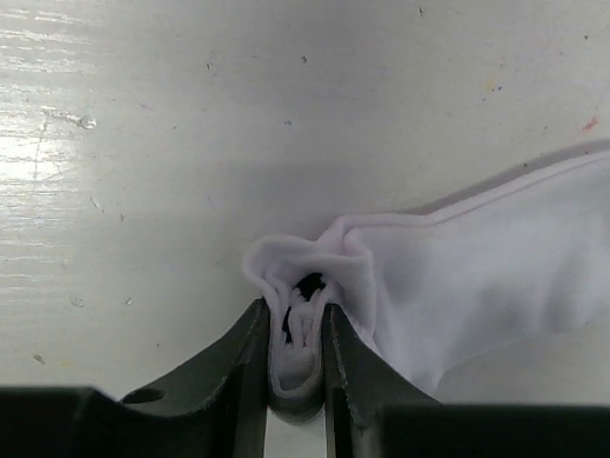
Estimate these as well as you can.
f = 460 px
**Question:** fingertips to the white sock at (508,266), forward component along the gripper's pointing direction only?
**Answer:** Around 3.0 cm

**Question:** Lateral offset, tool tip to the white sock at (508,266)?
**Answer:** Right 7.9 cm

